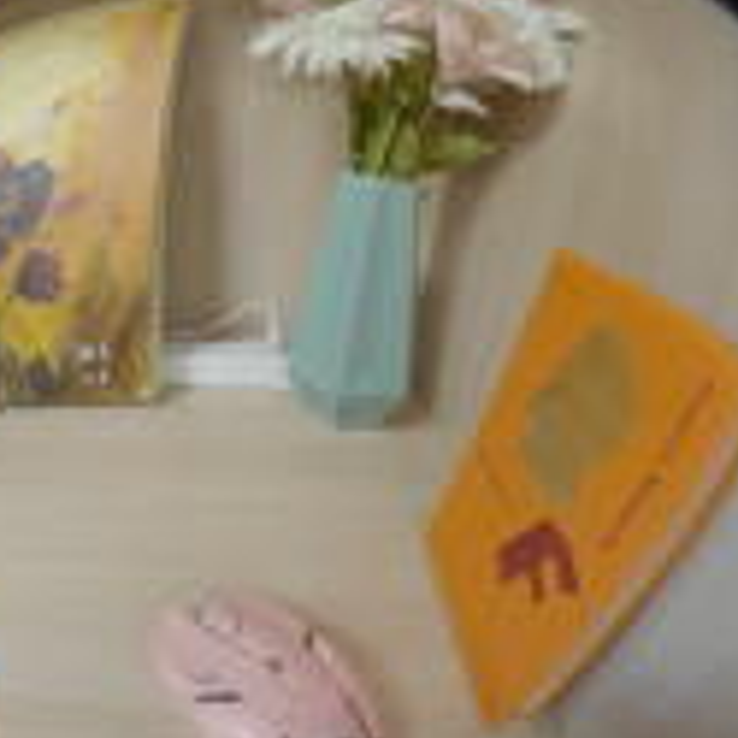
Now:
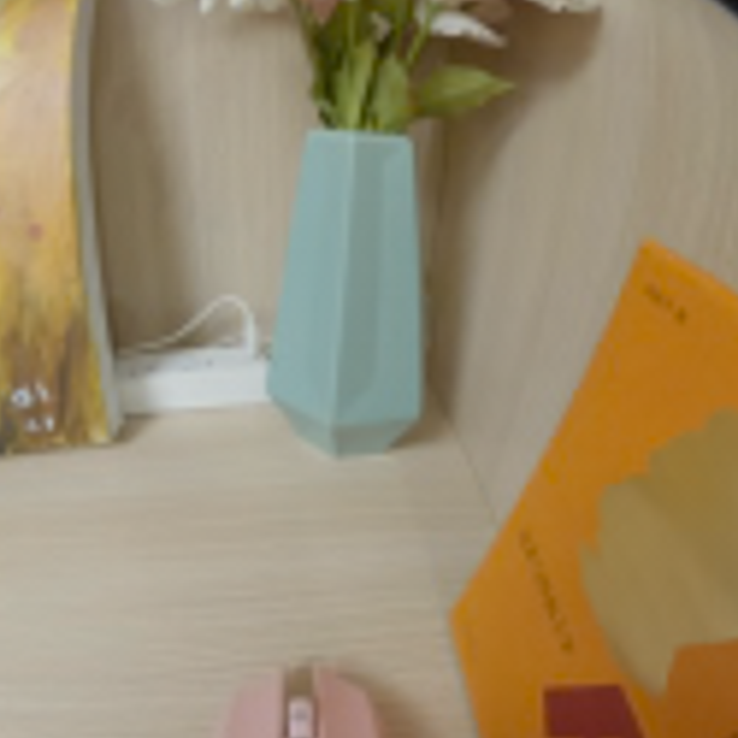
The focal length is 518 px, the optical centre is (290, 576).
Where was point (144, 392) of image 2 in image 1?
[182, 367]
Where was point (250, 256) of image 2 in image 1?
[278, 272]
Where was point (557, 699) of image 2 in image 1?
[507, 550]
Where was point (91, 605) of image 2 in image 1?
[134, 507]
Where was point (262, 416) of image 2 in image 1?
[278, 396]
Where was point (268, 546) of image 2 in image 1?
[281, 480]
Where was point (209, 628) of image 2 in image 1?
[233, 528]
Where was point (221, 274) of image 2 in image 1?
[252, 284]
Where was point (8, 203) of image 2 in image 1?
[101, 193]
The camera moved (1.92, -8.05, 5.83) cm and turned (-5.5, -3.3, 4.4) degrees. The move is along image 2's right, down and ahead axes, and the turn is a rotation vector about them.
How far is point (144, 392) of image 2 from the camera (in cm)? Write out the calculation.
In image 1: (182, 367)
Lens distortion: too large to triangulate
Depth by eye ≈ 34.2 cm
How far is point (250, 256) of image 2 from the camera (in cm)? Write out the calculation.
In image 1: (278, 272)
Lens distortion: too large to triangulate
Depth by eye ≈ 33.3 cm
